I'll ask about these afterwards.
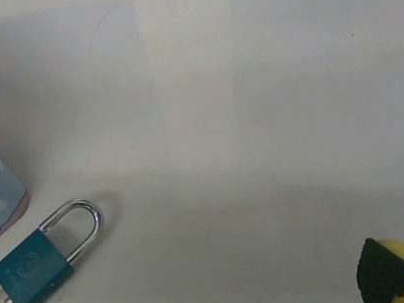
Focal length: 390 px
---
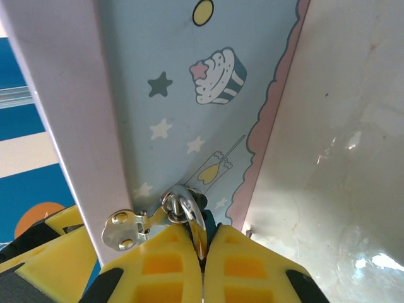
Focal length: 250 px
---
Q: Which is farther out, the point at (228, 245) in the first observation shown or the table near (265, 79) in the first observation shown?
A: the table near (265, 79) in the first observation shown
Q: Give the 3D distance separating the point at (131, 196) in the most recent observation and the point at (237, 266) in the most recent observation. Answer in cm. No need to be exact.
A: 4 cm
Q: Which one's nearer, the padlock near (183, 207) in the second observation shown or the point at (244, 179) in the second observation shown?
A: the padlock near (183, 207) in the second observation shown
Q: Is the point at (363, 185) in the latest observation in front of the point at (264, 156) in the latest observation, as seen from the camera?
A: yes
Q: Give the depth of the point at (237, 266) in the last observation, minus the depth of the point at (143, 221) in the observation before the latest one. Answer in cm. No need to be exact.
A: -10 cm
